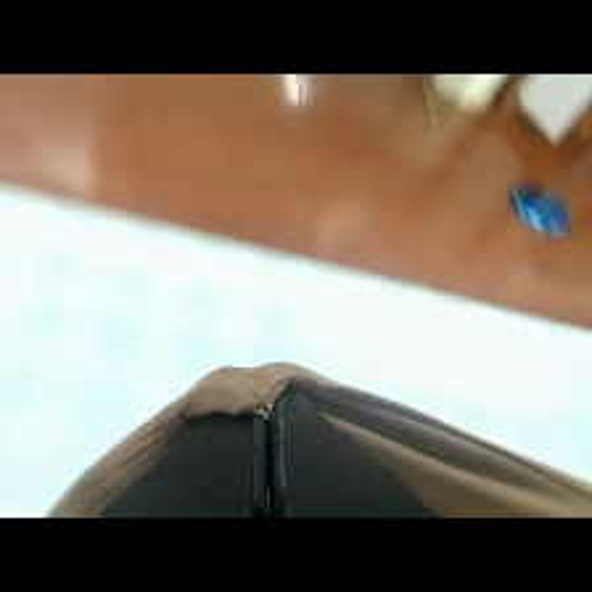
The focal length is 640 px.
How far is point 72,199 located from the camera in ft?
2.299

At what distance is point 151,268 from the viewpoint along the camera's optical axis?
2.217 ft

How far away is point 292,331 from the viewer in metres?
0.683

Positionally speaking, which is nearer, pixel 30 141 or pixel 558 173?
pixel 30 141

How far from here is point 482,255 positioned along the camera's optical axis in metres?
0.861

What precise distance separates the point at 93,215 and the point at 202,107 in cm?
26.5

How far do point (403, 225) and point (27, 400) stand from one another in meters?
0.522

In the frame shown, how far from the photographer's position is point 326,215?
81.3 cm

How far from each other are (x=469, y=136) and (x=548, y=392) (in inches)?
18.84

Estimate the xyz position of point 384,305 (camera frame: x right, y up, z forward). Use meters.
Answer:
(0.128, 0.001, 0.748)

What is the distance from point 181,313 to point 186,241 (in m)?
0.101

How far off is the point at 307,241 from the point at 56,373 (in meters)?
0.341

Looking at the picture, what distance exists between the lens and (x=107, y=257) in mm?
666

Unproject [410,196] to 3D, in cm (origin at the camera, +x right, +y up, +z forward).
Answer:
(18.9, 15.4, 89.2)

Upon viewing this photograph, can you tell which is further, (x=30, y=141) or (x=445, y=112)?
(x=445, y=112)

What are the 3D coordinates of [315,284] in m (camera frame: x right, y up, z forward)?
(0.046, 0.026, 0.735)

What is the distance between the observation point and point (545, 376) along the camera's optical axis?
2.485ft

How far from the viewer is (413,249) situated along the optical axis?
2.707ft

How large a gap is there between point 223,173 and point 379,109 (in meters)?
0.337

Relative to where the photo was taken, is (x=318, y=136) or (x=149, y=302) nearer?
(x=149, y=302)

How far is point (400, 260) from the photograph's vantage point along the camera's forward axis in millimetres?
804
